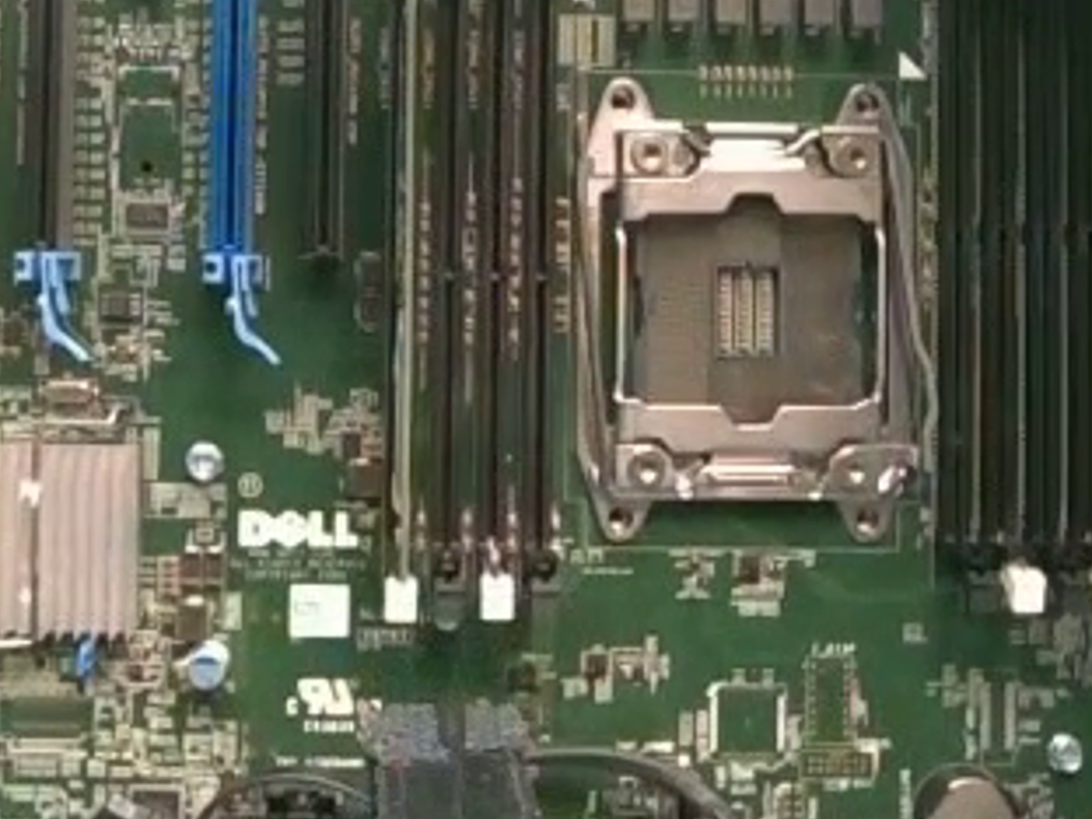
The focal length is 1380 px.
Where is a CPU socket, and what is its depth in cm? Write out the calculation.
Position in the image: (743, 344)
Edge pixels: (747, 124), (747, 502)
Span in the image = 502 - 124 = 378 px
Physical span ≈ 8.4 cm
Depth = focal length · physical span / span in the image = 1380 · 8.4 / 378 = 30.7 cm
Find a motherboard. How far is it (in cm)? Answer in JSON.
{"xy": [456, 183], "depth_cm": 31.0}
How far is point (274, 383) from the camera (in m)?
0.310
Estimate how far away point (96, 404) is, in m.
0.309
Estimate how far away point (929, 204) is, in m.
0.314
